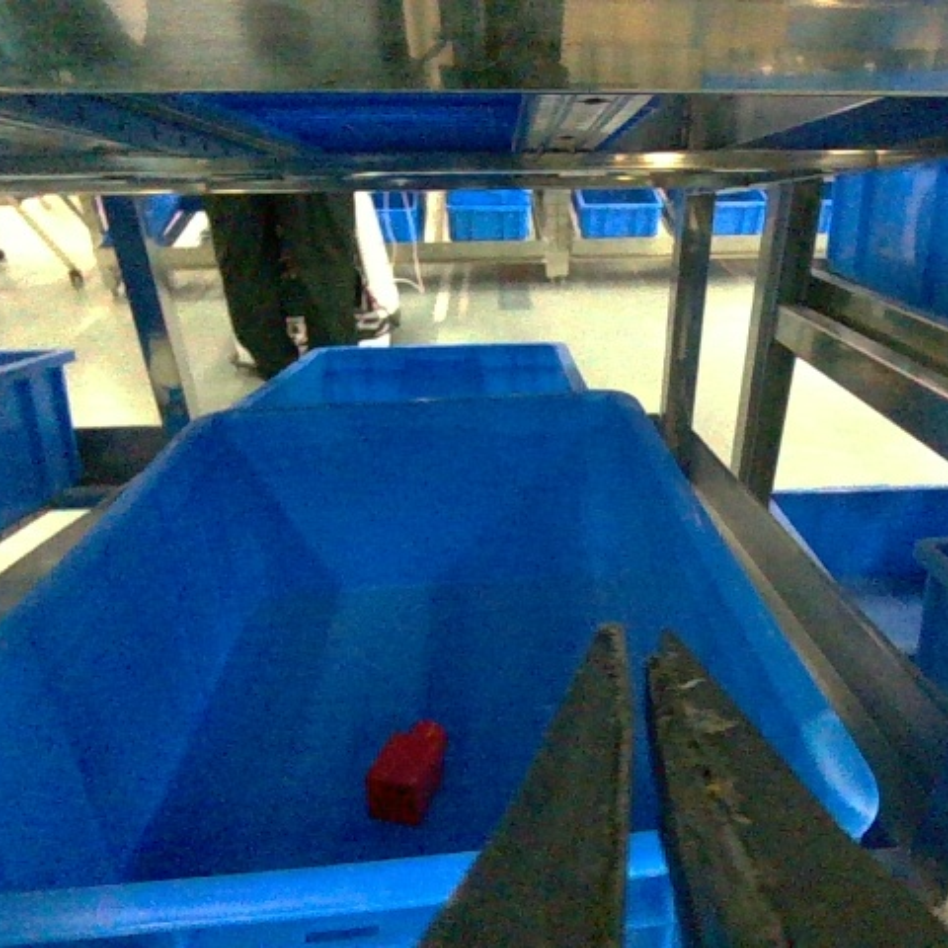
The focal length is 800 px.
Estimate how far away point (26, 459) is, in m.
0.993
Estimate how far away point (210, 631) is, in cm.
54.1
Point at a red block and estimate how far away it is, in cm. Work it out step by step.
Position in the image: (405, 779)
Edge pixels: (398, 823), (411, 729)
Size in pixels = √((411 − 398)² + (823 − 729)²) = 95 px
Physical size ≈ 5.1 cm
Distance from the camera = focal length × physical size ÷ size in pixels = 800 × 5.1 ÷ 95 = 42.9 cm
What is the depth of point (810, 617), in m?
0.639
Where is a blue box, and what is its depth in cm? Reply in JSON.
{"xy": [399, 374], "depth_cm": 109.0}
